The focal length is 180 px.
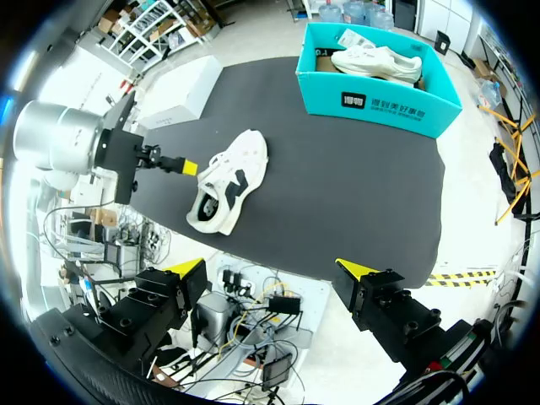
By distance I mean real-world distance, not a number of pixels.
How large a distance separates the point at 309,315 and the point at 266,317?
27.1 centimetres

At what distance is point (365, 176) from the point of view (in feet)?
1.25

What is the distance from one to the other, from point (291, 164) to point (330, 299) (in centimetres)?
98.1

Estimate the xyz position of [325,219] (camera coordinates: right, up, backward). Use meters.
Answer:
(0.123, -0.047, -0.395)

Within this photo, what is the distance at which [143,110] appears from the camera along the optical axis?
2.013 ft

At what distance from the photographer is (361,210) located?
0.37 metres

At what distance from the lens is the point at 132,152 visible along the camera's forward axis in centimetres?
20.5

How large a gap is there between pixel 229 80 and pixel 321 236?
0.65 meters

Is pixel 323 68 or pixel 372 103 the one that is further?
pixel 323 68

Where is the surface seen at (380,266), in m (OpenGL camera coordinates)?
(0.249, -0.154, -0.335)

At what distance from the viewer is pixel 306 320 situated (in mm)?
931

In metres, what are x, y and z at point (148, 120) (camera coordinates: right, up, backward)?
(-0.556, 0.359, -0.613)

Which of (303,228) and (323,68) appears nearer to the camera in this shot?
(303,228)

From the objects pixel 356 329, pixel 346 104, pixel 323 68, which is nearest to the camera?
pixel 346 104

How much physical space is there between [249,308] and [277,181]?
3.172 ft

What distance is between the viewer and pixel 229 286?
106.9 centimetres

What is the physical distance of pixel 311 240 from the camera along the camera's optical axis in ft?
1.30

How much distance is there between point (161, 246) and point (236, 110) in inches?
63.77

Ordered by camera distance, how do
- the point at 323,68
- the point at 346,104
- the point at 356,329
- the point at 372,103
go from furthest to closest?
the point at 356,329 > the point at 323,68 > the point at 346,104 > the point at 372,103

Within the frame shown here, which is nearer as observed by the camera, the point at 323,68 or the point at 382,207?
the point at 382,207

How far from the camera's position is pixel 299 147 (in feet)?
1.46

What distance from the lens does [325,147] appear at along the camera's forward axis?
422 mm

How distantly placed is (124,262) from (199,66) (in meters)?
1.93
